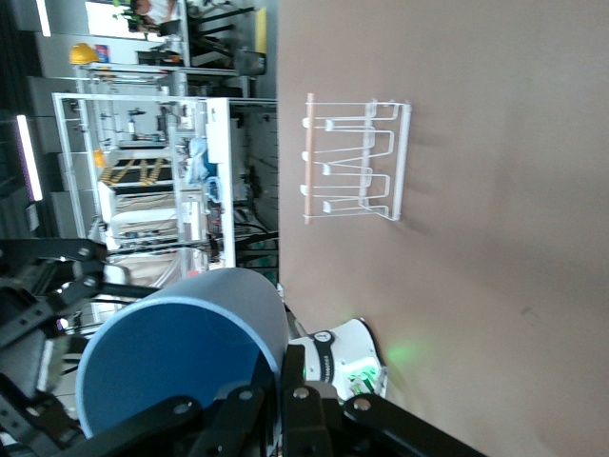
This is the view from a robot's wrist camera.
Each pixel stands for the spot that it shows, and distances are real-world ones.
point (536, 21) to point (565, 291) dist: 35.0 cm
point (183, 351) camera depth: 18.9 cm
range to point (554, 220): 47.6 cm
depth reading for point (481, 357): 61.8 cm
point (432, 24) range from camera: 63.7 cm
point (536, 21) minus point (115, 328) depth: 32.7 cm
point (565, 291) distance from viewpoint: 47.1 cm
